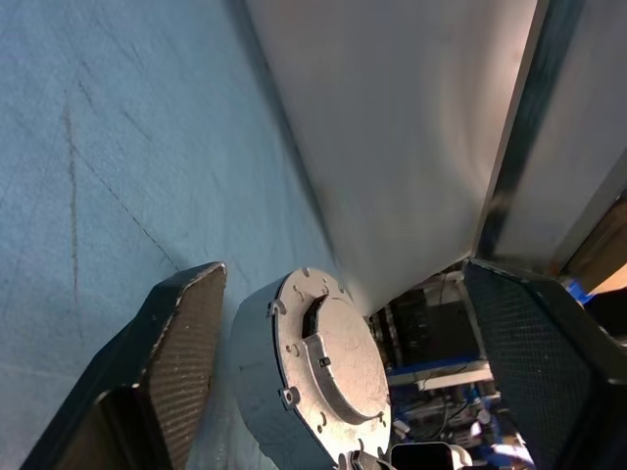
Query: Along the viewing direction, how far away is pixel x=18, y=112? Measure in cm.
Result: About 12.6 cm from the camera.
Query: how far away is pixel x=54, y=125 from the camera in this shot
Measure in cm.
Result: The camera is 14.0 cm from pixel x=54, y=125.
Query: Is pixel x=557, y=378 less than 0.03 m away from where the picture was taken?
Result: No
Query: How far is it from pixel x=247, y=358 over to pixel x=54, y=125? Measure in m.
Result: Around 0.117 m.
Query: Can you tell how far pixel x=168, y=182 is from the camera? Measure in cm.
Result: Approximately 21.7 cm.
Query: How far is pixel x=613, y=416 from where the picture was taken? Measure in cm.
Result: I'd say 5.9 cm.
